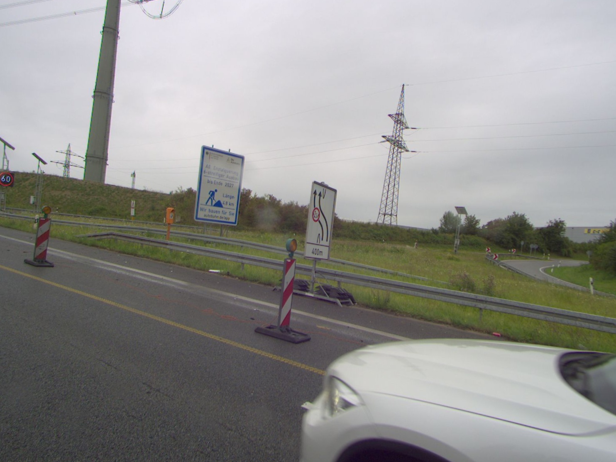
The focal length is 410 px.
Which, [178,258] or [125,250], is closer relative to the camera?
[178,258]

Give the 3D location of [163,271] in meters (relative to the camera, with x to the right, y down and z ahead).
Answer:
(-4.50, 1.20, 12.71)

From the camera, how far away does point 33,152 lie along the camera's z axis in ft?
137

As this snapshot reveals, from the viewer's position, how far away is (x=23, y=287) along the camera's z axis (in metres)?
7.47

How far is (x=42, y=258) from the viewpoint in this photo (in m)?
10.6

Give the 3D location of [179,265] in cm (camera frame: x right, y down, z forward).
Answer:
(-473, 125, 1508)

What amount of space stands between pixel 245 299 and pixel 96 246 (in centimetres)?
1252

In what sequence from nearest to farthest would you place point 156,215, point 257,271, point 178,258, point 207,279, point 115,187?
point 207,279 < point 257,271 < point 178,258 < point 156,215 < point 115,187

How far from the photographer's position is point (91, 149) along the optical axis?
7795cm

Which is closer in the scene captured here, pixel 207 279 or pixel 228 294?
pixel 228 294

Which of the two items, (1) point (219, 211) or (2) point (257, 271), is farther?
(1) point (219, 211)

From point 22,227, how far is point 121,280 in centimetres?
1883

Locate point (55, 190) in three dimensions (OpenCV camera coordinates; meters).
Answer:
(-38.79, -5.99, 63.11)

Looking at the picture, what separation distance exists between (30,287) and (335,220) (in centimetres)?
743

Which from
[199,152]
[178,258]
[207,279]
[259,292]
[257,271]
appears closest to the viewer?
[259,292]

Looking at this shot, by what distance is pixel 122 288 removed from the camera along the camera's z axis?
28.4ft

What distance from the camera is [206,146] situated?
2580 cm

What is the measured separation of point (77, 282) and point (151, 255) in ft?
26.7

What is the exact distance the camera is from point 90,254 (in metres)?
14.8

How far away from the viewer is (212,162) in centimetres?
2392

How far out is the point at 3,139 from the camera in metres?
32.7

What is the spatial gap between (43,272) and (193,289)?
3.57 metres

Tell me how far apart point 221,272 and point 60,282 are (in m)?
5.98
